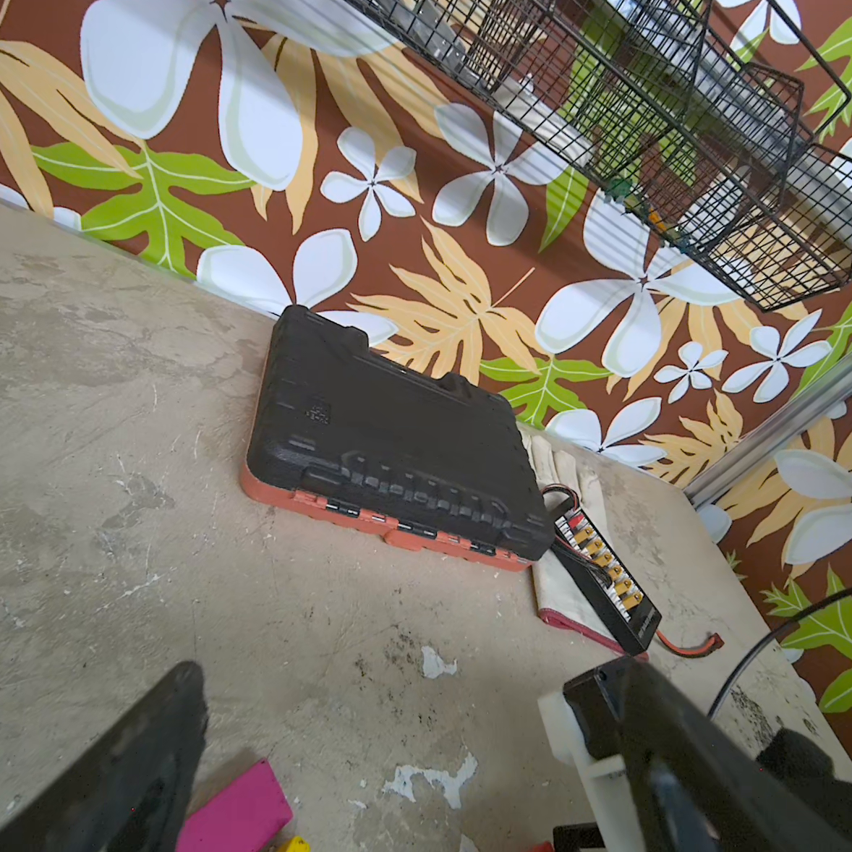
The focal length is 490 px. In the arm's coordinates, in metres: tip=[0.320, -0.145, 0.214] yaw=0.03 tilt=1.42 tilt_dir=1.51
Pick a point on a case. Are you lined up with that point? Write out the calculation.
Case: at (385, 450)
Where the gripper would land if lowered straight down: below the picture
Error right in the picture ≈ 0.059 m
Error up in the picture ≈ 0.243 m
Picture right, in the arm's axes = (cos(yaw), sin(yaw)) = (cos(0.03), sin(0.03)) = (1.000, 0.030)
Picture up, in the arm's axes = (-sin(yaw), cos(yaw)) = (-0.030, 1.000)
Move = error right × picture right + error up × picture up = 0.059 × (1.000, 0.030) + 0.243 × (-0.030, 1.000) = (0.052, 0.245) m
New position = tip + move = (0.320, -0.145) + (0.052, 0.245) = (0.372, 0.100) m
Length of the move = √(0.052² + 0.245²) = 0.250 m
Lined up (within 0.02 m)? 0.250 ≥ 0.02, so no
